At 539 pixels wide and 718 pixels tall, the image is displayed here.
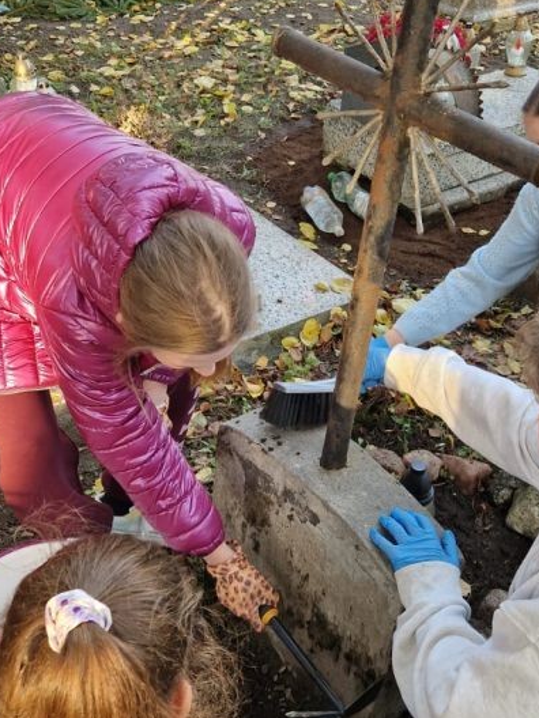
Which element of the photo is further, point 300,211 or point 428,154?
point 300,211

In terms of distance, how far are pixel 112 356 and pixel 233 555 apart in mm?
548

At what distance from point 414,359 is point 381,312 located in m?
1.63

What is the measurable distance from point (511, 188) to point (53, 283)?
3.57m

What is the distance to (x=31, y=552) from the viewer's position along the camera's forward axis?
2.00m

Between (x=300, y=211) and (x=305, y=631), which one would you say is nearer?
(x=305, y=631)

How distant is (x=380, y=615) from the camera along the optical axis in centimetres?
204

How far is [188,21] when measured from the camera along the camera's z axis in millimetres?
6777

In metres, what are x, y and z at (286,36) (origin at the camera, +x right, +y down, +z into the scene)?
(0.03, -0.64, 1.78)

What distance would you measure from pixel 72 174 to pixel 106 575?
1010 mm

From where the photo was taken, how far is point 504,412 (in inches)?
81.4

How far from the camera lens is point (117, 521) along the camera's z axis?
2801 mm

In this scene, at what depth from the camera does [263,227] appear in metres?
4.16

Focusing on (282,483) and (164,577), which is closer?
(164,577)

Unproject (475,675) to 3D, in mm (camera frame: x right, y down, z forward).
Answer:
(337, 517, 1457)

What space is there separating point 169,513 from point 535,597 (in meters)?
0.88

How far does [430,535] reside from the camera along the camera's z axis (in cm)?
194

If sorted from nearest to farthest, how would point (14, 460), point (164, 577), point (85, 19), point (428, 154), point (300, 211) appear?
point (164, 577) → point (428, 154) → point (14, 460) → point (300, 211) → point (85, 19)

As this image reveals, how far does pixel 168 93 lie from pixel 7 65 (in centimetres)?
106

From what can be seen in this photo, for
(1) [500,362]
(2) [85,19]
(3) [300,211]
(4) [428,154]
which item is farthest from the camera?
(2) [85,19]

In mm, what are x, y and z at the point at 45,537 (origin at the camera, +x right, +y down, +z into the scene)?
(-496, 399, 2065)

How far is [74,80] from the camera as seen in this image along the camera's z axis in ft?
18.7

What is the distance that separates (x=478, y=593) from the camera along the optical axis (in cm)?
260
